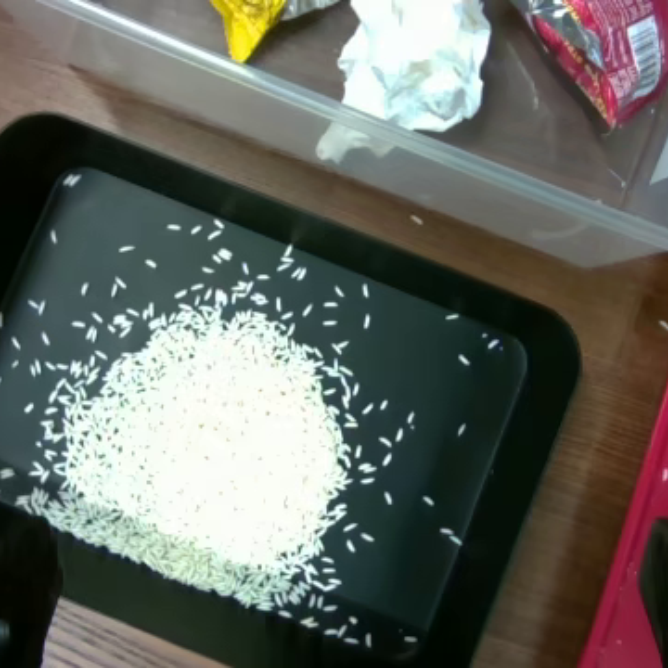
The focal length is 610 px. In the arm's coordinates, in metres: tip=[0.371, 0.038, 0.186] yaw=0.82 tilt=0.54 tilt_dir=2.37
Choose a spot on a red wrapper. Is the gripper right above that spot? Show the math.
Red wrapper: at (607, 38)
Where the gripper would land: (347, 441)
Offset right in the image ≈ 0.107 m
Offset up in the image ≈ 0.174 m
Image right, in the arm's axes = (cos(yaw), sin(yaw)) = (cos(0.82), sin(0.82)) = (0.682, 0.731)
Image up, in the arm's axes = (-sin(yaw), cos(yaw)) = (-0.731, 0.682)
Move = offset right × image right + offset up × image up = 0.107 × (0.682, 0.731) + 0.174 × (-0.731, 0.682) = (-0.054, 0.197) m
New position = tip + move = (0.371, 0.038) + (-0.054, 0.197) = (0.317, 0.235) m
Length of the move = √((-0.054)² + 0.197²) = 0.204 m
Lined up (within 0.02 m)? 0.204 ≥ 0.02, so no
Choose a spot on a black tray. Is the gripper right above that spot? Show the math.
Black tray: at (418, 587)
Where the gripper would land: (347, 441)
Offset right in the image ≈ 0.034 m
Offset up in the image ≈ -0.068 m
Image right, in the arm's axes = (cos(yaw), sin(yaw)) = (cos(0.82), sin(0.82)) = (0.682, 0.731)
Image up, in the arm's axes = (-sin(yaw), cos(yaw)) = (-0.731, 0.682)
Move = offset right × image right + offset up × image up = 0.034 × (0.682, 0.731) + (-0.068) × (-0.731, 0.682) = (0.073, -0.022) m
New position = tip + move = (0.371, 0.038) + (0.073, -0.022) = (0.444, 0.016) m
Length of the move = √(0.073² + (-0.022)²) = 0.076 m
Lined up (within 0.02 m)? 0.076 ≥ 0.02, so no
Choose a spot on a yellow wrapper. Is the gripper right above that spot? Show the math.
Yellow wrapper: at (240, 28)
Where the gripper would land: (347, 441)
Offset right in the image ≈ -0.054 m
Offset up in the image ≈ 0.196 m
Image right, in the arm's axes = (cos(yaw), sin(yaw)) = (cos(0.82), sin(0.82)) = (0.682, 0.731)
Image up, in the arm's axes = (-sin(yaw), cos(yaw)) = (-0.731, 0.682)
Move = offset right × image right + offset up × image up = -0.054 × (0.682, 0.731) + 0.196 × (-0.731, 0.682) = (-0.180, 0.094) m
New position = tip + move = (0.371, 0.038) + (-0.180, 0.094) = (0.191, 0.132) m
Length of the move = √((-0.180)² + 0.094²) = 0.203 m
Lined up (within 0.02 m)? 0.203 ≥ 0.02, so no
